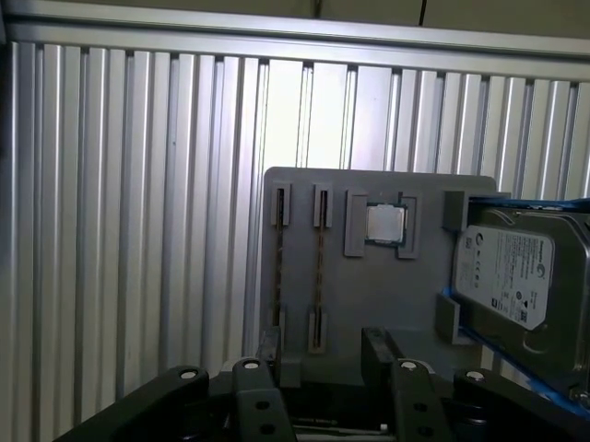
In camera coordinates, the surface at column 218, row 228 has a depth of 0.328 m.
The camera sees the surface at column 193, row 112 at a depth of 0.321 m.
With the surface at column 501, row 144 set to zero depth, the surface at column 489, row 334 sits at -0.063 m.
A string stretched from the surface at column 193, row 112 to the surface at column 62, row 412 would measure 0.309 m.
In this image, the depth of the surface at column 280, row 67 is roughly 0.319 m.
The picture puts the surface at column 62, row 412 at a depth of 0.343 m.
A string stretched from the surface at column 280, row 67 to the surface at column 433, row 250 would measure 0.211 m.
